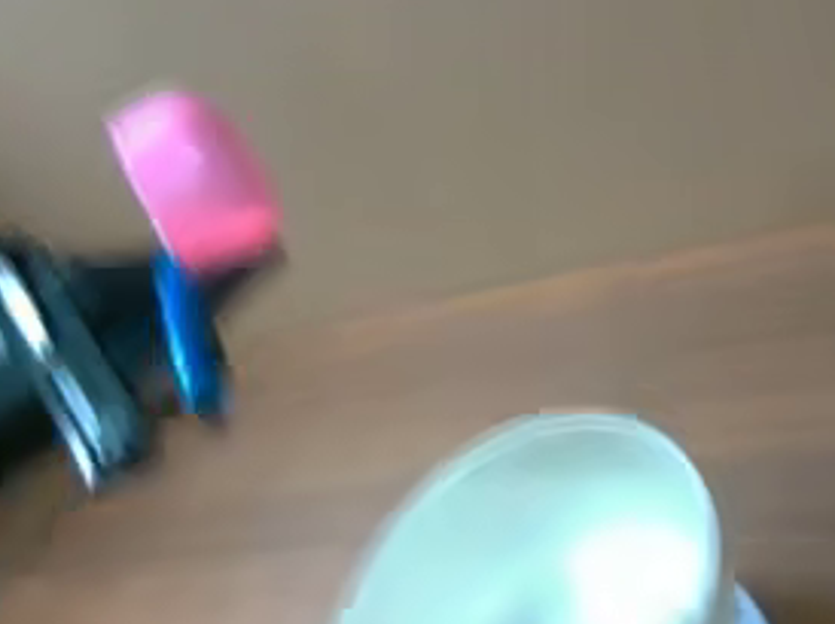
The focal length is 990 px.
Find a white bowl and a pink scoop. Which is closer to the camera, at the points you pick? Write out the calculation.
White bowl: at (540, 595), depth ≈ 45.5 cm
Pink scoop: at (187, 159), depth ≈ 35.0 cm
Comparison: 35.0 < 45.5
Answer: pink scoop
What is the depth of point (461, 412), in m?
0.674
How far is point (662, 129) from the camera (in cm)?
61.0
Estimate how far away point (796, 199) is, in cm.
60.8
